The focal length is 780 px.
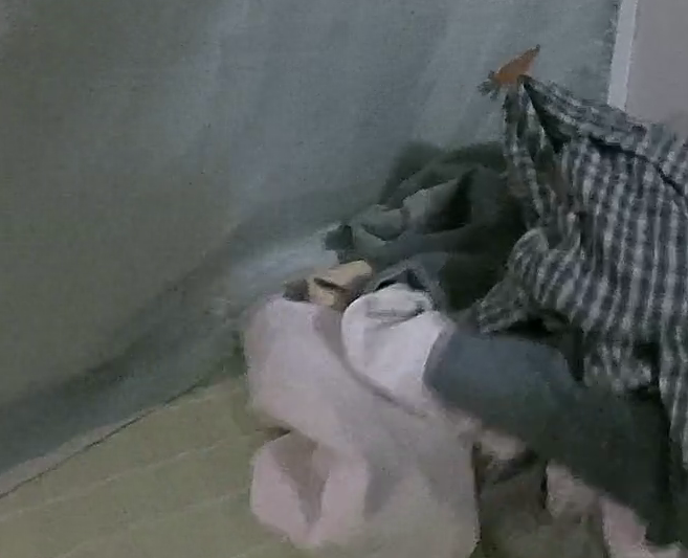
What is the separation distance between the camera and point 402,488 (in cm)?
37.5

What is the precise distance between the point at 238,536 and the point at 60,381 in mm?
132

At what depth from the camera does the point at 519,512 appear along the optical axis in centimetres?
38.7

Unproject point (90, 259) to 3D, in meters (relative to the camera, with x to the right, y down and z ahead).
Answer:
(-0.125, -0.013, 0.374)

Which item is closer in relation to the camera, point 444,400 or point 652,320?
point 652,320

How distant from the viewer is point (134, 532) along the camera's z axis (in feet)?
1.361

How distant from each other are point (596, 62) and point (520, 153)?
0.189m

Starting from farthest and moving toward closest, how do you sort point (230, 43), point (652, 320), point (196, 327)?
1. point (196, 327)
2. point (230, 43)
3. point (652, 320)

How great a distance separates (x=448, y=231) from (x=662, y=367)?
20.4 cm

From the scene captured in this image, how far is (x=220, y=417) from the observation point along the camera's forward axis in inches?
18.98

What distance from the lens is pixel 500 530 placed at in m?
0.387

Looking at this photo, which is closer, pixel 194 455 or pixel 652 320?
pixel 652 320

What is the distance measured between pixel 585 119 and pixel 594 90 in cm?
18.0

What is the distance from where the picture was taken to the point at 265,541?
0.408 m

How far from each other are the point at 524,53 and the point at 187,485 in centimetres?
33.7

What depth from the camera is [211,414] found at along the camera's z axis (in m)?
0.484

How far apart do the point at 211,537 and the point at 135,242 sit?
0.547ft

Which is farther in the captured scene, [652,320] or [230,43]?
[230,43]

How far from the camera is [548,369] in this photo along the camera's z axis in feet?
1.171

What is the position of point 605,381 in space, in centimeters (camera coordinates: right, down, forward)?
(11.8, 4.4, 33.5)

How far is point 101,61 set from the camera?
12.54 inches

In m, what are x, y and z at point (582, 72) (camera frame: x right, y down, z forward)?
(0.159, -0.146, 0.504)

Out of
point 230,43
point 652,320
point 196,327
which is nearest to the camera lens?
point 652,320
